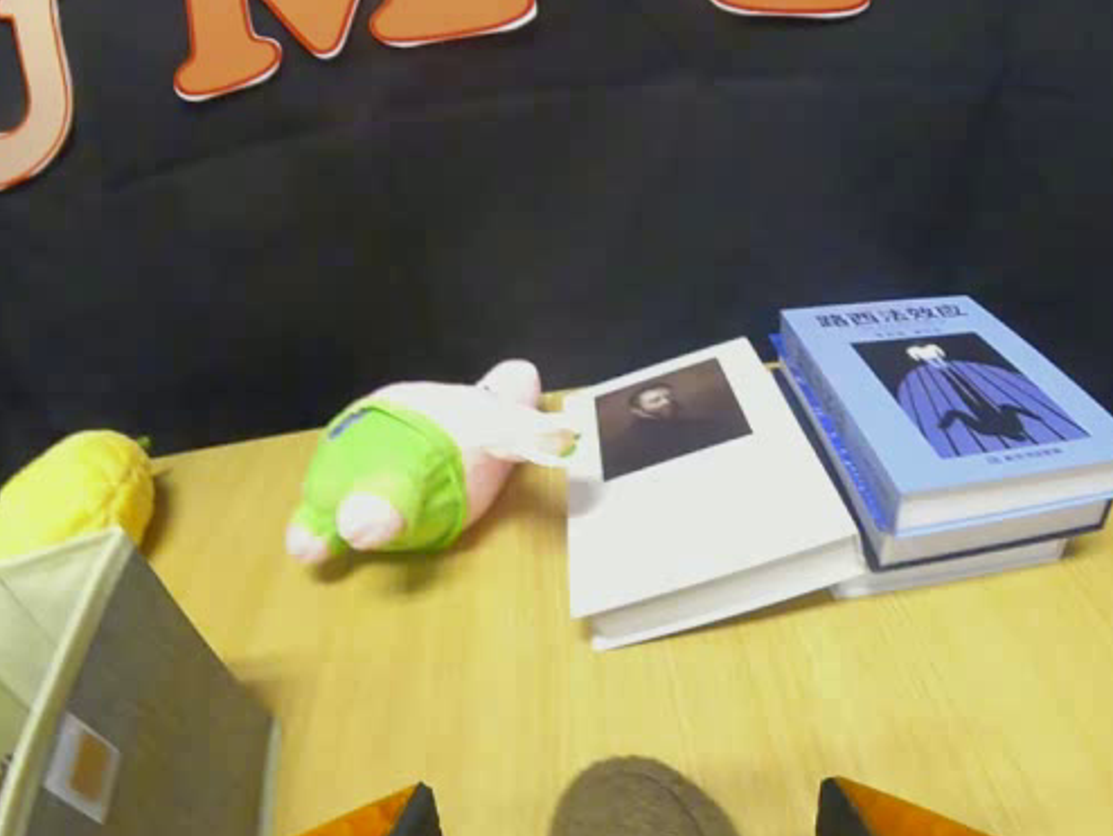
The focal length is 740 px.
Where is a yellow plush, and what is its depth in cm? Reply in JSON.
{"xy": [79, 494], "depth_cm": 47.5}
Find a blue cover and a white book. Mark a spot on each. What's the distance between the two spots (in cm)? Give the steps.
Blue cover: at (960, 415), depth ~ 38.8 cm
White book: at (710, 535), depth ~ 40.1 cm
Gap in the image plane ~ 16.3 cm
Depth gap = 40.1 - 38.8 = 1.3 cm
Distance = sqrt(gap in the image plane**2 + depth gap**2) = sqrt(16.3**2 + 1.3**2) = 16.4 cm
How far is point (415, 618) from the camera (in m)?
0.455
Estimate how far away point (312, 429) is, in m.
0.774
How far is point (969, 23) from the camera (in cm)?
52.3
